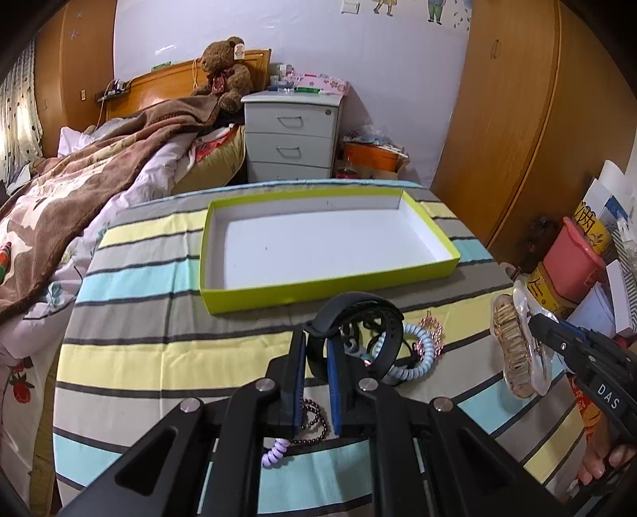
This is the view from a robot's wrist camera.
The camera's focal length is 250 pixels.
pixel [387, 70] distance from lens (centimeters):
94
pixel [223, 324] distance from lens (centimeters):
21
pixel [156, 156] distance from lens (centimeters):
57
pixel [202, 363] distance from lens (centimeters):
18
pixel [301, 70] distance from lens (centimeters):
101
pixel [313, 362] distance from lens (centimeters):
12
